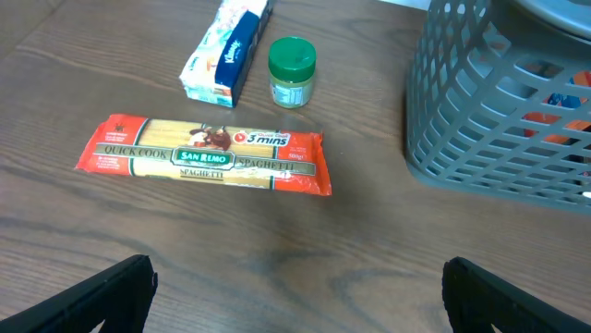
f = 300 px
Q1. does the gripper's pointing line pass within 1cm of the green-lidded jar at (292, 54)
(Y/N)
A1. N.

Q2. How far in the gripper's pointing direction does the green-lidded jar at (292, 54) lie beyond the fingertips?
A2. 36.0cm.

